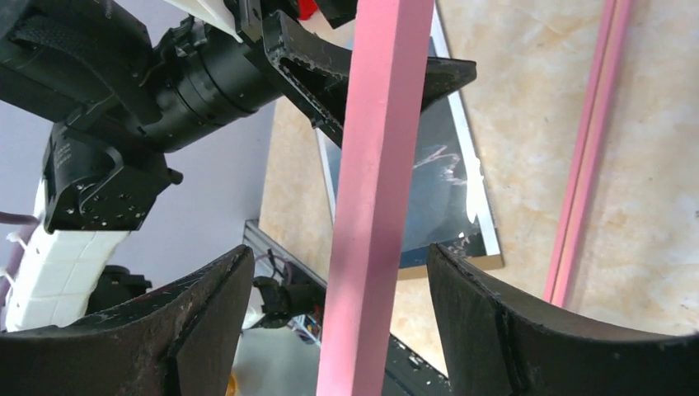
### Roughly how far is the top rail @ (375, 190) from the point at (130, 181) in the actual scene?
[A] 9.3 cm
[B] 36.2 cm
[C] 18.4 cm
C

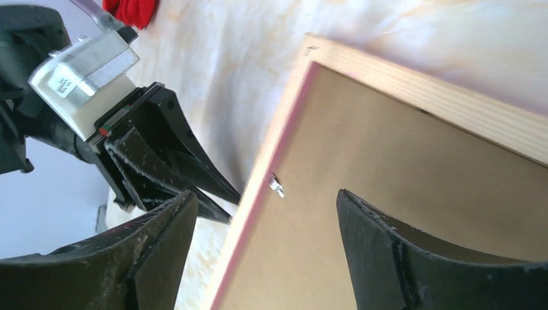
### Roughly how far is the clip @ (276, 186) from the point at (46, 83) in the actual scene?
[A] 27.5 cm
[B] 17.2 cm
B

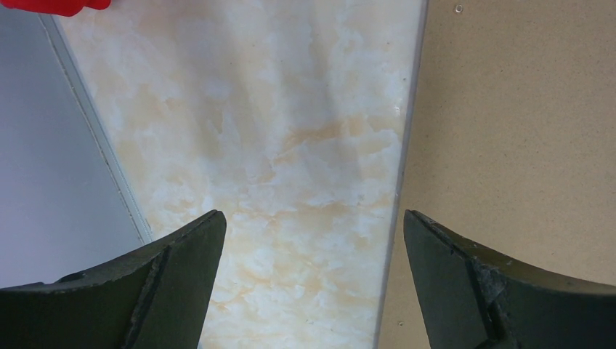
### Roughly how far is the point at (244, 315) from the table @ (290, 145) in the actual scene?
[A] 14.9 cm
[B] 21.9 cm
A

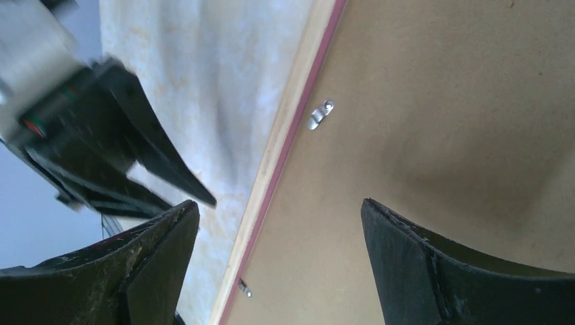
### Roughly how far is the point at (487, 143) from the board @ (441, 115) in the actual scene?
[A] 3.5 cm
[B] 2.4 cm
B

